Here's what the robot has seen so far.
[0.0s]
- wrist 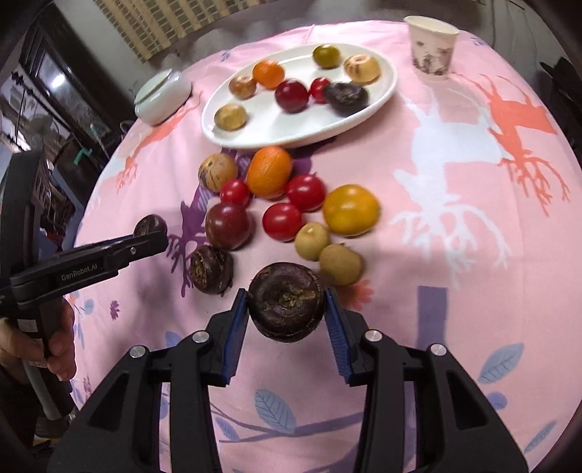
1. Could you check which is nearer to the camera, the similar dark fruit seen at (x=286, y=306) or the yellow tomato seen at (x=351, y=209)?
the similar dark fruit
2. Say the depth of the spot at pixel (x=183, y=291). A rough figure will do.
around 198 mm
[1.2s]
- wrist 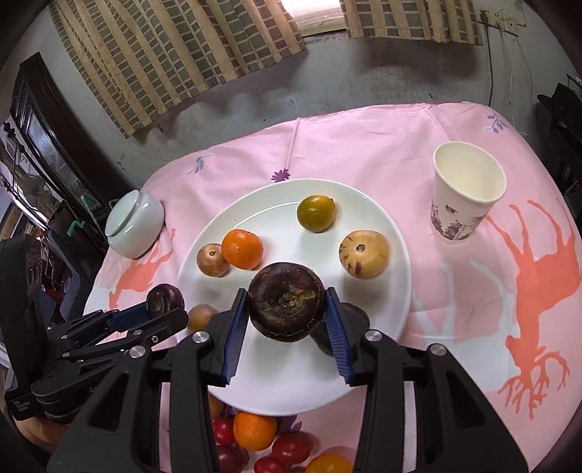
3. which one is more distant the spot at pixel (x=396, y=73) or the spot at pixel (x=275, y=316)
the spot at pixel (x=396, y=73)
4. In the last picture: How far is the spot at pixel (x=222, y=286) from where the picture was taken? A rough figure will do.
around 257 mm
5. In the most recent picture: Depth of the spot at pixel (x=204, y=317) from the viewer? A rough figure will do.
around 207 mm
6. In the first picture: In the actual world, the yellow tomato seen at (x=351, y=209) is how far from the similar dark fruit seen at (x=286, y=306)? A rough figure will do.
around 76 mm
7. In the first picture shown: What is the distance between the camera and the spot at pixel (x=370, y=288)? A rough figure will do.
around 147 mm
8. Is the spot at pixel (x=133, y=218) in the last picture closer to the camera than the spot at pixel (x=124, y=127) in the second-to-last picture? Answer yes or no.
yes
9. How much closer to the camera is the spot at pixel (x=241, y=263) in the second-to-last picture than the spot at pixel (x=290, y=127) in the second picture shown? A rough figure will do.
195 mm
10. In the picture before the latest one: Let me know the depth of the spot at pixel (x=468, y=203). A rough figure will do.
around 137 mm
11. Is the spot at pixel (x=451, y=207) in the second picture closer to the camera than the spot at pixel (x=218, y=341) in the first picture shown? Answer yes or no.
no
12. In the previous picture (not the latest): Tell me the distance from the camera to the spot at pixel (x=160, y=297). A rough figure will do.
around 206 mm
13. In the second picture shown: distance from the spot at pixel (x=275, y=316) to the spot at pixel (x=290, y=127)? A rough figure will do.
around 368 mm
